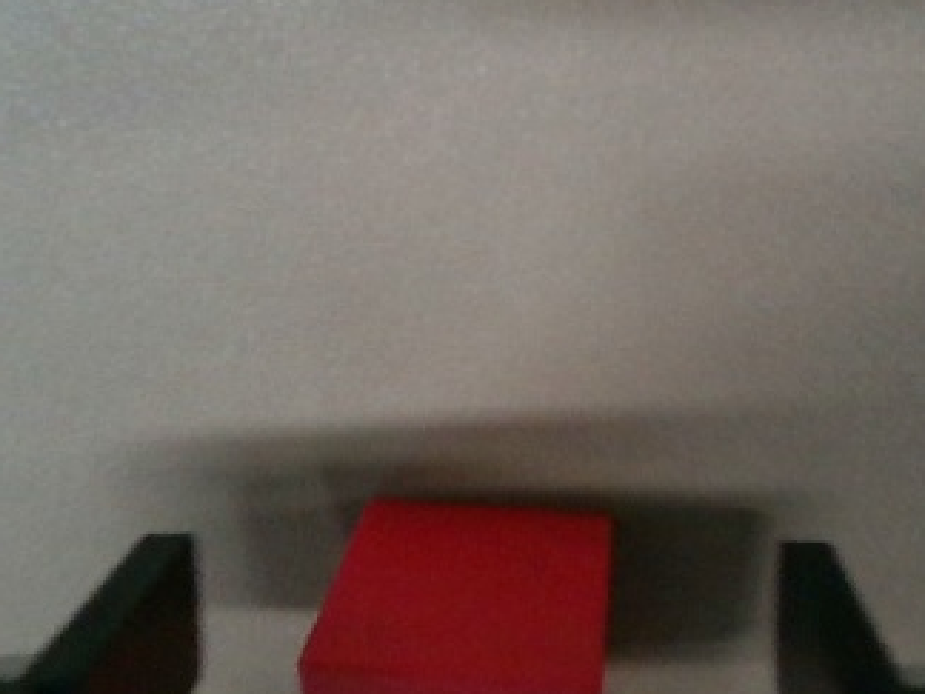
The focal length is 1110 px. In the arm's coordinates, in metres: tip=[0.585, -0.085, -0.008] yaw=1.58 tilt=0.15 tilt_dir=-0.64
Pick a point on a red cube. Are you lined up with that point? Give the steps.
Red cube: pixel (455, 684)
Going straight down, the gripper lands at: (484, 618)
Offset right in the image ≈ 0.004 m
Offset up in the image ≈ 0.021 m (measured in the arm's xy plane; from this camera angle, the point appears below the landing spot)
Image right, in the arm's axes = (cos(yaw), sin(yaw)) = (cos(1.58), sin(1.58)) = (-0.009, 1.000)
Image up, in the arm's axes = (-sin(yaw), cos(yaw)) = (-1.000, -0.009)
Move = offset right × image right + offset up × image up = 0.004 × (-0.009, 1.000) + 0.021 × (-1.000, -0.009) = (-0.021, 0.004) m
Target = tip + move = (0.585, -0.085) + (-0.021, 0.004) = (0.564, -0.081) m
Distance to move = √((-0.021)² + 0.004²) = 0.021 m
Lined up (within 0.02 m)? 0.021 ≥ 0.02, so no
